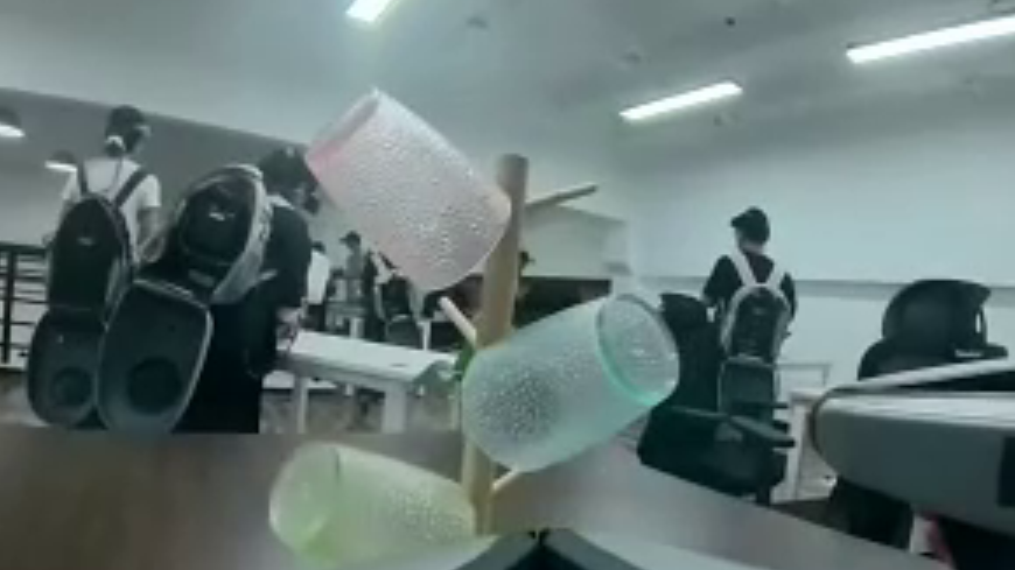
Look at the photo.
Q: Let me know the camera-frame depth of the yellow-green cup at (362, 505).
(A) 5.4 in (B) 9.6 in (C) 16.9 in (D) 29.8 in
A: (B) 9.6 in
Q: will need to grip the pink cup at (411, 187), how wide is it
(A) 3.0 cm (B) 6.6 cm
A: (B) 6.6 cm
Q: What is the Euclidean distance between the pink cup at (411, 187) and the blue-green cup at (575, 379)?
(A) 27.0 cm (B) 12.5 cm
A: (B) 12.5 cm
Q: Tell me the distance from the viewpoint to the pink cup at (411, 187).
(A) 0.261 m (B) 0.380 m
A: (A) 0.261 m
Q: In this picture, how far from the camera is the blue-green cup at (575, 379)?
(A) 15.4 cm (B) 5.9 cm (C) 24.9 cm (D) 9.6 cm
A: (C) 24.9 cm
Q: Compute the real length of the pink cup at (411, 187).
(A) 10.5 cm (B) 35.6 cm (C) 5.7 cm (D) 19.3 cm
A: (A) 10.5 cm
